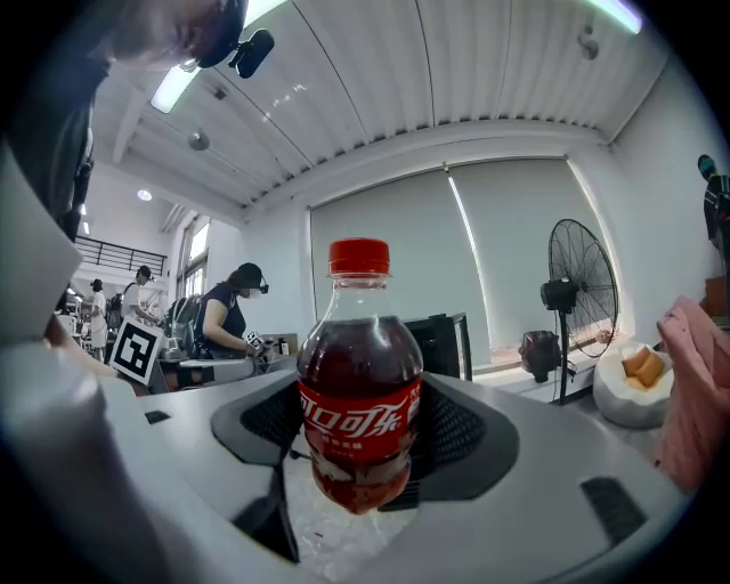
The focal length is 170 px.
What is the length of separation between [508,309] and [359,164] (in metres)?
2.164

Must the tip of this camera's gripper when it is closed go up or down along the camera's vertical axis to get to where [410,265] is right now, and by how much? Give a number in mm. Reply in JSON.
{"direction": "up", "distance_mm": 285}

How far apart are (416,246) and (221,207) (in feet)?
9.398

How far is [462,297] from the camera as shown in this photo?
149.2cm

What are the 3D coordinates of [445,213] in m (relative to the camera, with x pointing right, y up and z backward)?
(0.802, 0.765, -1.608)

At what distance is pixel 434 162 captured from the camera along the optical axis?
160.6cm

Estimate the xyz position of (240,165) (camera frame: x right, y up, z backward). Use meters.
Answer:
(-1.575, 1.520, -1.590)

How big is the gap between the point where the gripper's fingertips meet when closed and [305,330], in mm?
1864

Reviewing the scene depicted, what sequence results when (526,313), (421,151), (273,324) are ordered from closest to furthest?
(526,313) < (421,151) < (273,324)

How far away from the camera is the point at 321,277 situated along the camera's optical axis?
6.683 feet

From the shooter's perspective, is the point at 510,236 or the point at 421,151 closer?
the point at 510,236

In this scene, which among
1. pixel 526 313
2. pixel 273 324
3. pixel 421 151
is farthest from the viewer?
pixel 273 324

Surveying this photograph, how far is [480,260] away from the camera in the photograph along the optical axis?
1.457 m

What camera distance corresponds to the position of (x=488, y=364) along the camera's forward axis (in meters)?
1.353

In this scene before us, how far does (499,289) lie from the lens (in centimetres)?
137.7

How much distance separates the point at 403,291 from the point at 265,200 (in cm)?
234.3

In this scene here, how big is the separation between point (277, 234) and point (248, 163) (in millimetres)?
989

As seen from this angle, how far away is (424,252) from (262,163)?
2.196 meters

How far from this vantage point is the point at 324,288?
200.6 cm

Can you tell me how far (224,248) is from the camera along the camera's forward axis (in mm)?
2599

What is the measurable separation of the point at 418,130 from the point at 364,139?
1.999 ft

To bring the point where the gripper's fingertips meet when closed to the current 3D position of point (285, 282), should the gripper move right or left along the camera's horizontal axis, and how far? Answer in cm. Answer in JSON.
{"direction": "left", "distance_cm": 96.2}

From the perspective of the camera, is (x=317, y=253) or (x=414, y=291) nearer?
(x=414, y=291)

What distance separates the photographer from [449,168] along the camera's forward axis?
1.624 meters

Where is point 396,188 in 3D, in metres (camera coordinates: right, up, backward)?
(0.336, 1.147, -1.819)

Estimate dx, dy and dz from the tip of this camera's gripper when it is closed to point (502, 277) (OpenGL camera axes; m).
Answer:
(1.267, 0.152, -1.267)

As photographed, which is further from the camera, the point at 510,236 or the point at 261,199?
the point at 261,199
